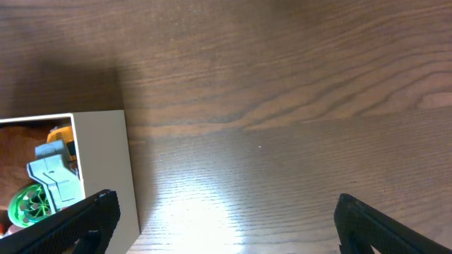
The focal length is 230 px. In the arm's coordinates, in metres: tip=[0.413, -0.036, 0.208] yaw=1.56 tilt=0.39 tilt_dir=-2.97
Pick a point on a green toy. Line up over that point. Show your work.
Green toy: pixel (29, 208)
Spot straight below the gripper: (236, 143)
Error right in the picture ≈ -0.237 m
Error up in the picture ≈ -0.070 m
Picture right, in the arm's axes = (cos(yaw), sin(yaw)) = (cos(1.56), sin(1.56)) = (0.011, 1.000)
Picture up, in the arm's axes = (-sin(yaw), cos(yaw)) = (-1.000, 0.011)
Move = error right * picture right + error up * picture up = -0.237 * (0.011, 1.000) + (-0.070) * (-1.000, 0.011) = (0.067, -0.238) m
New position = tip + move = (0.413, -0.036) + (0.067, -0.238) = (0.480, -0.274) m
Length of the move = sqrt(0.067^2 + (-0.238)^2) = 0.247 m
Lined up before moving (within 0.02 m)? 0.247 >= 0.02, so no
